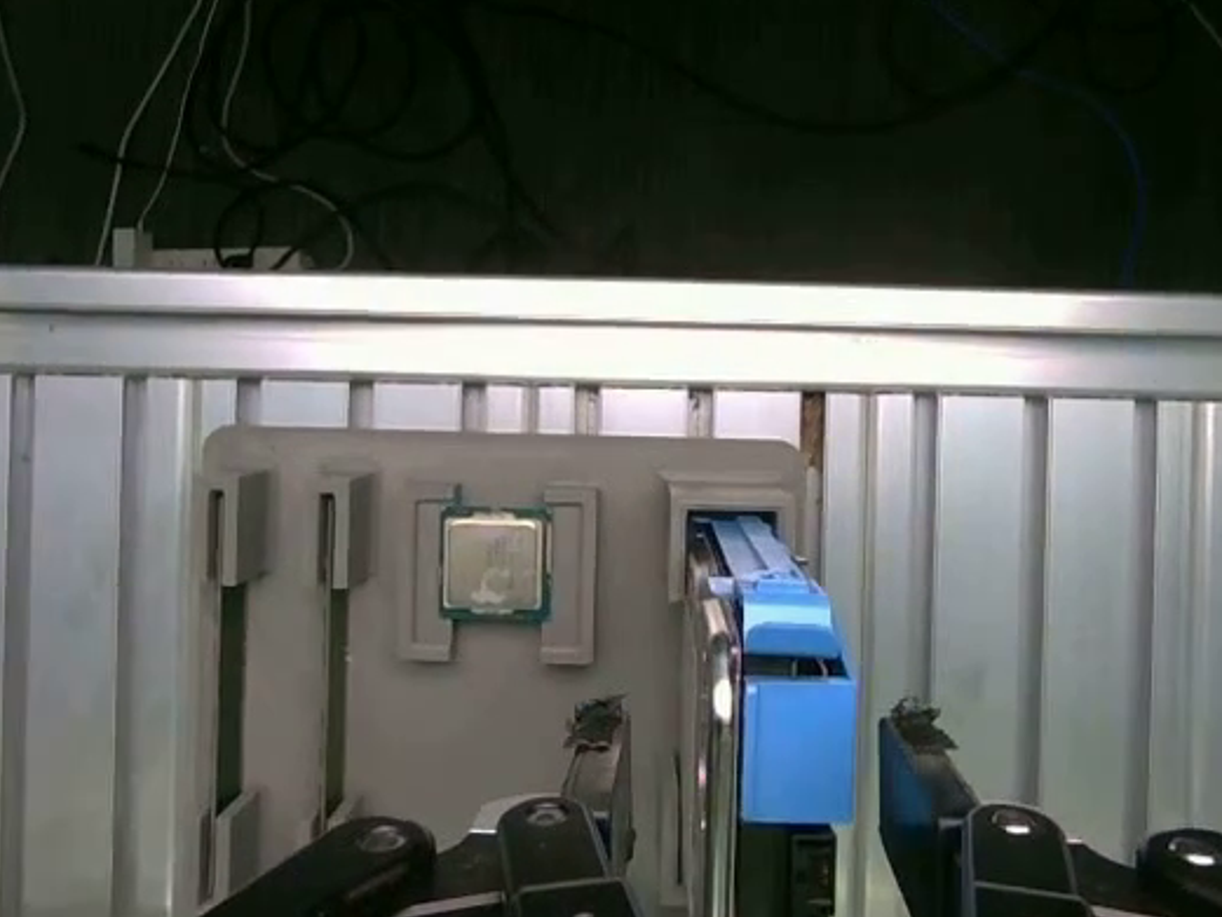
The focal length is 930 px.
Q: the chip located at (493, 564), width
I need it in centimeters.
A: Best guess: 3.7 cm.
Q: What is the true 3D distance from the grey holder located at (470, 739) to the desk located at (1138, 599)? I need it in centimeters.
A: approx 24.1 cm
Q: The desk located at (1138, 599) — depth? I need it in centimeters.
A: The desk located at (1138, 599) sits about 32.9 cm away.
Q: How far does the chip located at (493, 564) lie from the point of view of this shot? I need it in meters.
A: Somewhere near 0.306 m.
